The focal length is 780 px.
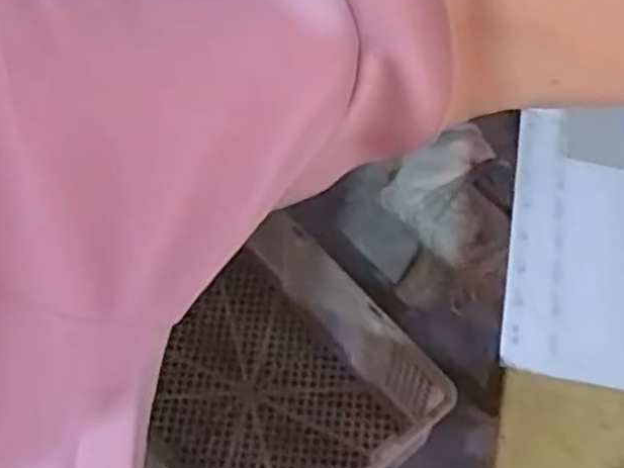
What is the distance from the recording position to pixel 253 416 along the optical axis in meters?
1.15

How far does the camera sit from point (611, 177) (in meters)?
0.43

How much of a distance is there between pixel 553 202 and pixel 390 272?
88.8 centimetres

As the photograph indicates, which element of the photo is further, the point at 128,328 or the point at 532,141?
the point at 532,141

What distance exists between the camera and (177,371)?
3.864ft

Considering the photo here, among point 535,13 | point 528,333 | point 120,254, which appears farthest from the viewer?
point 528,333

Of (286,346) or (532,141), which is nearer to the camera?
(532,141)

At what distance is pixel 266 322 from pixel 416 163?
34.8 cm

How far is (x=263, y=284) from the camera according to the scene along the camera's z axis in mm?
1224

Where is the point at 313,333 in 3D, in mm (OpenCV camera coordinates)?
(2, 150, 1190)

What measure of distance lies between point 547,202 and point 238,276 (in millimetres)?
840

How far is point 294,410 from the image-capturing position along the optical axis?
1144mm

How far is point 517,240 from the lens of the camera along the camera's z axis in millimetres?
409

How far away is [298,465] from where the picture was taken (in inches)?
43.27

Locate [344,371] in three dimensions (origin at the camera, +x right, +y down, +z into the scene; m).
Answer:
(0.049, 0.203, 1.163)

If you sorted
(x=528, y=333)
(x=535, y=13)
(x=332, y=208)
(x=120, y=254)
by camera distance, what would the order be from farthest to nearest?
(x=332, y=208)
(x=528, y=333)
(x=535, y=13)
(x=120, y=254)

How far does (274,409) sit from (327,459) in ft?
0.35

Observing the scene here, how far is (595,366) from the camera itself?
372mm

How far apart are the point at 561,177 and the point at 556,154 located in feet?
0.05

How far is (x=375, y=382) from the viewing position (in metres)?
1.16

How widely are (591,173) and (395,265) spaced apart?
2.863 ft

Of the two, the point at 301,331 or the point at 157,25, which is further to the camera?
the point at 301,331

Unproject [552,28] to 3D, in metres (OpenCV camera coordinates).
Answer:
(0.096, -0.082, 0.302)
